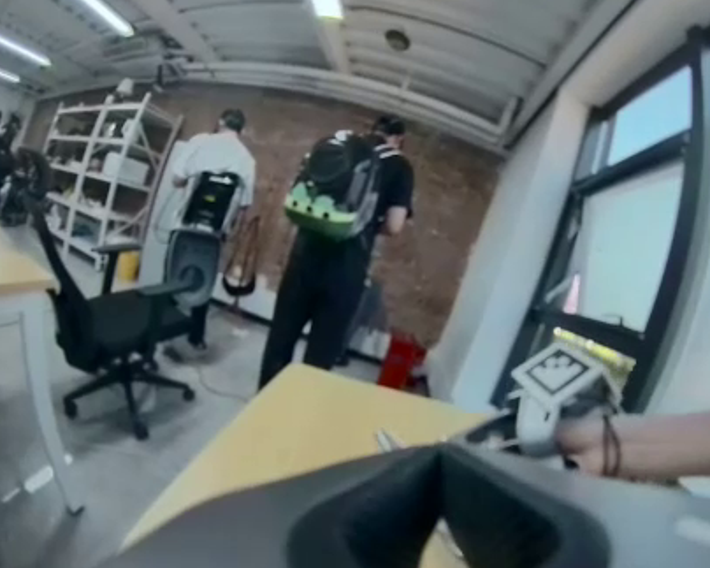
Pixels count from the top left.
Operator: For this image, determine the depth of the surface at [630, 401]. A rough figure will do.
Robot: 0.5 metres
Operator: need distance the surface at [600, 197] to the table at [285, 433]
A rough figure will do. Answer "None" if you can't see it.
Robot: 1.9 metres
